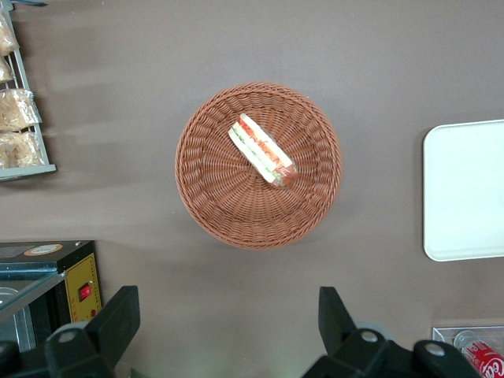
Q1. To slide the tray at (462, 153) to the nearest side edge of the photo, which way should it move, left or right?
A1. right

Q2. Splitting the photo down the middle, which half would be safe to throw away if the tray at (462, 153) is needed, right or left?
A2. left

